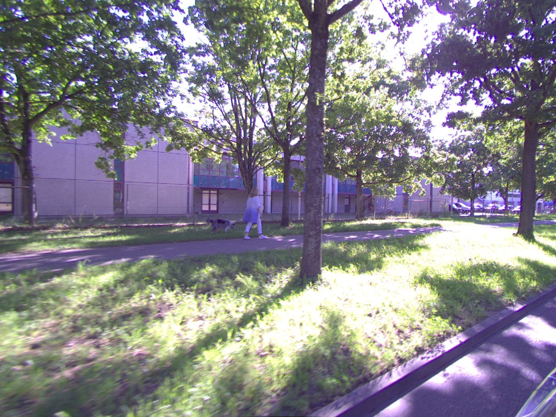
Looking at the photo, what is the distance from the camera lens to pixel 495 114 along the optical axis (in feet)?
39.0

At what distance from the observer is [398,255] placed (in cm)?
890

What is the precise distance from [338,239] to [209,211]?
28.6 meters

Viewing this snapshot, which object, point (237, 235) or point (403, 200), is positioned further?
point (403, 200)

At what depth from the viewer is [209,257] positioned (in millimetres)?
7367

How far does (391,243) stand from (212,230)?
6.30m

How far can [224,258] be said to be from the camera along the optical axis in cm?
739

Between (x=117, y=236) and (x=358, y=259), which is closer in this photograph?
(x=358, y=259)

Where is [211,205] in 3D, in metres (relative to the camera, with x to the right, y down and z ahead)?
(-7.37, -0.34, 38.45)

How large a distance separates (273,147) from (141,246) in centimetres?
862

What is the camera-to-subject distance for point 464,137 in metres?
38.7

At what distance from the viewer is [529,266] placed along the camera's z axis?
7.73 metres

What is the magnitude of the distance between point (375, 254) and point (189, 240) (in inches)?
205

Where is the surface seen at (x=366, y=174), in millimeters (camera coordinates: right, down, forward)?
(7414, -2736, 28737)

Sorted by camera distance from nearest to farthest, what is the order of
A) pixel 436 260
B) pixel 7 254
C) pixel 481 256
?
pixel 7 254
pixel 436 260
pixel 481 256

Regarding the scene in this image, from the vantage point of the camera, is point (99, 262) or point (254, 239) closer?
point (99, 262)

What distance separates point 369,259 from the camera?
26.7 ft

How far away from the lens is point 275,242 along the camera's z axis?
403 inches

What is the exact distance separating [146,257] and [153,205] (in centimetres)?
2167

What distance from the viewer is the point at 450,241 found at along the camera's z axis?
11.8 metres

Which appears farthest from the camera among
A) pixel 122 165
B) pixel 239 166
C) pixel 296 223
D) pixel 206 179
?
pixel 206 179

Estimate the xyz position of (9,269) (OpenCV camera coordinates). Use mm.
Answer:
(-4336, 944, 5629)

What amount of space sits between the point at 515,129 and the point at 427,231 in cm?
668
